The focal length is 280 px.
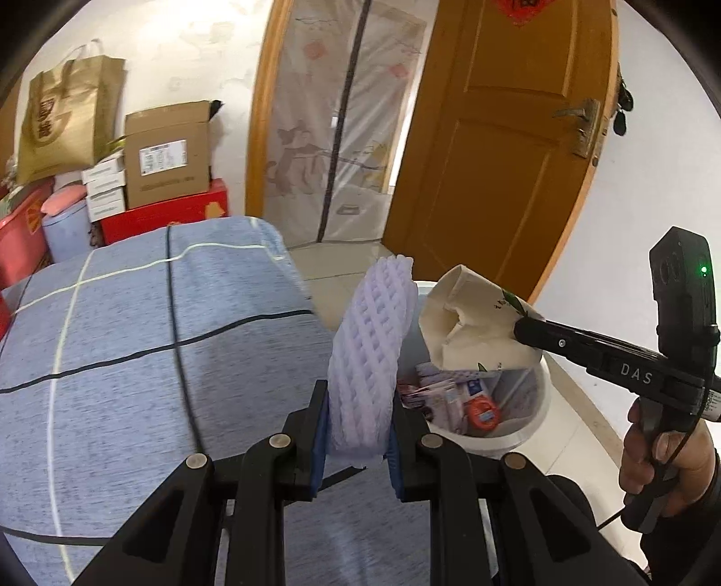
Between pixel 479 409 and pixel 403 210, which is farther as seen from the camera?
pixel 403 210

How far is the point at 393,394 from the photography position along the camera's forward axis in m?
0.103

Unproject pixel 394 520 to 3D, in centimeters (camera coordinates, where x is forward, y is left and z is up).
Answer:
(14.3, -2.4, -13.3)

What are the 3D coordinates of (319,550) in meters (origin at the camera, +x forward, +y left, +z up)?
(0.121, 0.023, -0.141)

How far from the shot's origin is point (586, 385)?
2.776 ft

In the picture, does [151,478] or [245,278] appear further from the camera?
[245,278]

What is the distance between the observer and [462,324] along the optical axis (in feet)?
0.544

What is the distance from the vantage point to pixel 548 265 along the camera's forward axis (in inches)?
23.92

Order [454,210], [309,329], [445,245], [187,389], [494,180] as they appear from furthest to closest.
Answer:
1. [445,245]
2. [454,210]
3. [494,180]
4. [309,329]
5. [187,389]

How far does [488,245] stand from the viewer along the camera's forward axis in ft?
2.750

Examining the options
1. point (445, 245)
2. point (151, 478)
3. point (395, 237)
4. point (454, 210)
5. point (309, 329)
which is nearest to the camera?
point (151, 478)

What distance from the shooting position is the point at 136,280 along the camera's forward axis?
0.886ft

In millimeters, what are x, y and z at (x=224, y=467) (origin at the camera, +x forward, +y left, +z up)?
(66, 39, -45)

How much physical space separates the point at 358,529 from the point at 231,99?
1.009m

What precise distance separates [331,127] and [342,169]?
0.236 meters

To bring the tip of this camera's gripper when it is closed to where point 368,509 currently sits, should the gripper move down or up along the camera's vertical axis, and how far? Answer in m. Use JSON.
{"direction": "down", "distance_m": 0.090}

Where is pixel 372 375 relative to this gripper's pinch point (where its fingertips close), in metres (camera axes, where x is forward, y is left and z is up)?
(-0.024, -0.006, 0.011)

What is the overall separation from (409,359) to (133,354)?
349 millimetres

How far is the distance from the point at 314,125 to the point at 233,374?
1.211 metres

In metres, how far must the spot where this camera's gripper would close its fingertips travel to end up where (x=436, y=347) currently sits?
0.061

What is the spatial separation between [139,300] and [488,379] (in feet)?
1.546

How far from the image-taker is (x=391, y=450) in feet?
0.287

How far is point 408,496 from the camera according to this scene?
0.213 ft

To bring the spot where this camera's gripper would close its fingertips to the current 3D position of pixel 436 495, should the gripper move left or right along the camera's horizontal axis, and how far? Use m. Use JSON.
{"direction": "right", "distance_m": 0.021}

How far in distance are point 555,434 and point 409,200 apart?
1.282m

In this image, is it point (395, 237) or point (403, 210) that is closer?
point (403, 210)

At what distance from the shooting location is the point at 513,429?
0.231 meters
